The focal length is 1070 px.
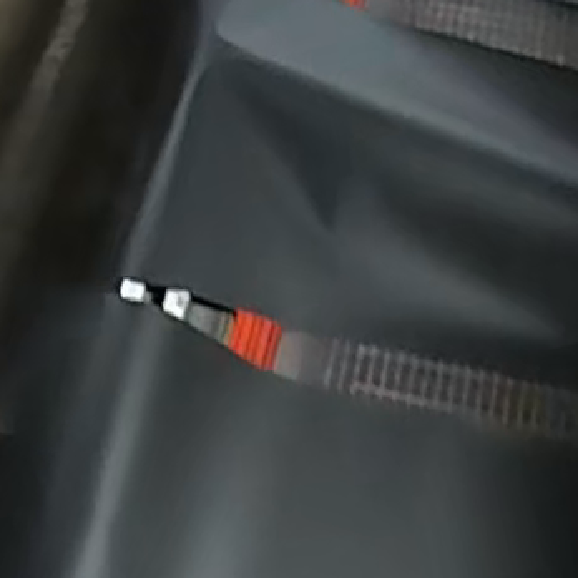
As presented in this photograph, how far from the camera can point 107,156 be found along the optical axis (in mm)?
1736

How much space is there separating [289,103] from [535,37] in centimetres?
26.4

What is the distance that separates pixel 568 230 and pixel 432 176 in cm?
10.8

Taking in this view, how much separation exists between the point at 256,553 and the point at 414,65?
1.399 feet

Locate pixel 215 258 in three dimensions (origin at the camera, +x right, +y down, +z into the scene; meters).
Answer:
(-0.057, -0.024, 0.809)

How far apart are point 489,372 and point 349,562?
0.567 ft

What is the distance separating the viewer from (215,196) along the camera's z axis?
823mm

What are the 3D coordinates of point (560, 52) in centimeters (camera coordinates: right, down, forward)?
(24.1, -21.2, 97.2)

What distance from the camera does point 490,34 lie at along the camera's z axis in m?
0.97

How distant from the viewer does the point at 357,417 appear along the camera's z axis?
79.0cm

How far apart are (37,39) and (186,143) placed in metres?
1.18

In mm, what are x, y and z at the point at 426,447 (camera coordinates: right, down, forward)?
(99, 115, 793)

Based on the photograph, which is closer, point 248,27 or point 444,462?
point 444,462

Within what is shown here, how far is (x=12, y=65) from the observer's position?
1.88 meters

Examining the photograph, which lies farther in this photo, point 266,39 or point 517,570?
point 266,39

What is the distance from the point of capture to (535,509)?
78.9 centimetres

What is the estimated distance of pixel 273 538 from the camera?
2.613 feet

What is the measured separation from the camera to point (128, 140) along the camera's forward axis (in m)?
1.75

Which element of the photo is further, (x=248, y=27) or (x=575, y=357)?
(x=248, y=27)

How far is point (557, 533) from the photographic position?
30.94 inches

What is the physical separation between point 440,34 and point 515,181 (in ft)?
0.67
